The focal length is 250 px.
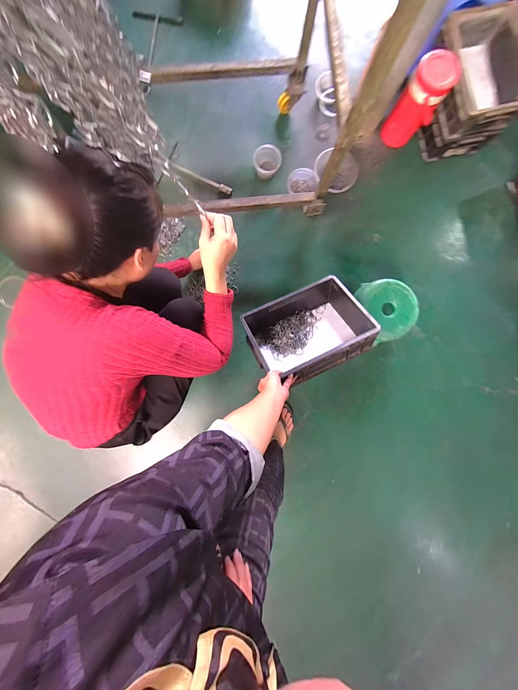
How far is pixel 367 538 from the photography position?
1107mm

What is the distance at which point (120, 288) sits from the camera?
1.588 feet

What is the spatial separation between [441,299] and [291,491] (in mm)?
1039

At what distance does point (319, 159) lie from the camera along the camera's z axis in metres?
0.97

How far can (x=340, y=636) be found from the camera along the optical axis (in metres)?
1.08

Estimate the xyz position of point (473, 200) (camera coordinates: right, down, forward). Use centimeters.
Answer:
(94.1, -63.1, 109.2)

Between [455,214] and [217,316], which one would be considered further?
[455,214]

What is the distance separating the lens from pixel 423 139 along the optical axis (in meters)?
1.03

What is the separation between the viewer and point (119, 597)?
0.14 m

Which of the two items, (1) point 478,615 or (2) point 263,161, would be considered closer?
(2) point 263,161

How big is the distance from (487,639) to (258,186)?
2562 millimetres

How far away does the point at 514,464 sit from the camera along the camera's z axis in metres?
1.21

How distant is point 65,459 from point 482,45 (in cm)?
222.6

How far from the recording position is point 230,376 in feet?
3.33

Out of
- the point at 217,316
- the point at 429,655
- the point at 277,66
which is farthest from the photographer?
the point at 429,655

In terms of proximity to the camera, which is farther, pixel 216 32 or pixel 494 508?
pixel 494 508

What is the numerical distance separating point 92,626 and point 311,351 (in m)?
0.74

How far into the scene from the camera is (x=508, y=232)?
41.63 inches

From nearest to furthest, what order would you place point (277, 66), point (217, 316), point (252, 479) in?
point (252, 479), point (217, 316), point (277, 66)

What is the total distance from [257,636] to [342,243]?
44.30 inches

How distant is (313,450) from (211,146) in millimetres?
1346

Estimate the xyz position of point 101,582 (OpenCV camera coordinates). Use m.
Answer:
(-0.088, 0.133, 0.139)

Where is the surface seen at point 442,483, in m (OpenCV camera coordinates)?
(0.814, 0.612, 1.105)
